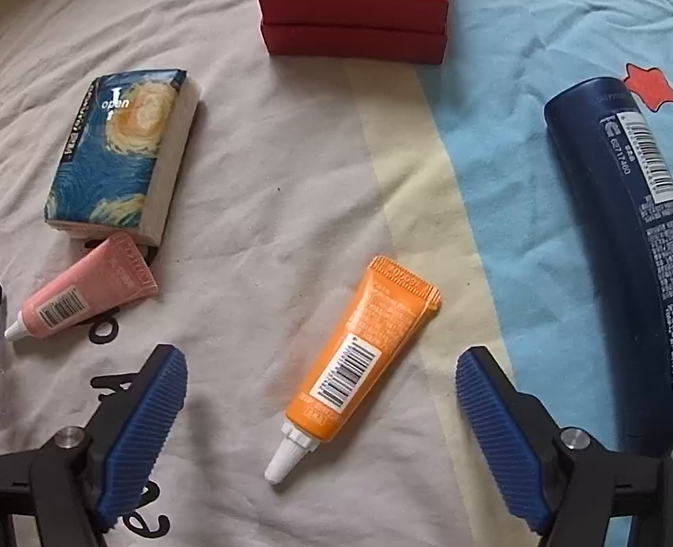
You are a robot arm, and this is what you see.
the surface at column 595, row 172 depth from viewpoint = 4.4 in
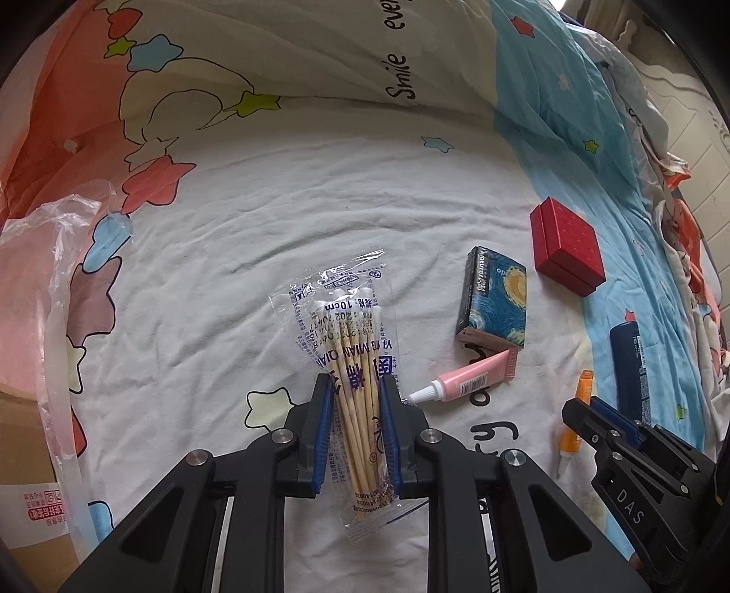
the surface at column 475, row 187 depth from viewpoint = 8.9 in
